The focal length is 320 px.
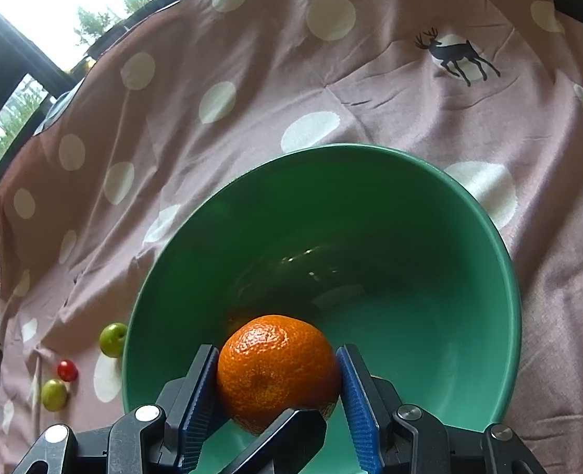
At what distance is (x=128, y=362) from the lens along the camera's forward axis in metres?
0.165

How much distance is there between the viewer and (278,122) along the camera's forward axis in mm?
362

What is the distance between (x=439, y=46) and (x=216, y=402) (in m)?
0.390

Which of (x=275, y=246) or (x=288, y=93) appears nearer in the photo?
(x=275, y=246)

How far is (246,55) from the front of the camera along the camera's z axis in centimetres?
40.9

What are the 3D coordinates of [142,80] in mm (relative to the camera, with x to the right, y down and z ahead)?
(-242, -267, 450)

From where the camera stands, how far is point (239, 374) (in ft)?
0.311

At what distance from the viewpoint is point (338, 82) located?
1.166ft

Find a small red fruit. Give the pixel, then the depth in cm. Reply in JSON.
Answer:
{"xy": [66, 369], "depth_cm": 30.1}

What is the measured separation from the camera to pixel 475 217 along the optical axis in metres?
0.114

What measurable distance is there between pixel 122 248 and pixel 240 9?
15.34 inches

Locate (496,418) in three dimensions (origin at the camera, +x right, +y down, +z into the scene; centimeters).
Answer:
(6.3, 5.3, 7.2)

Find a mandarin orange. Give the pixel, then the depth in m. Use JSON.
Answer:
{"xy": [276, 374], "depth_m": 0.092}

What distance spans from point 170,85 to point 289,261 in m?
0.389

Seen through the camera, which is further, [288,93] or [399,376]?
[288,93]

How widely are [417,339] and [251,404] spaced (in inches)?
4.50

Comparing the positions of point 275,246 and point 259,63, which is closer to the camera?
point 275,246

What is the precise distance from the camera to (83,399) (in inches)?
11.19

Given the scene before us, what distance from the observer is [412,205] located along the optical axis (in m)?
0.160

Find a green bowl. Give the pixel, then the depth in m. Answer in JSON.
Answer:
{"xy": [485, 246], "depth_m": 0.110}
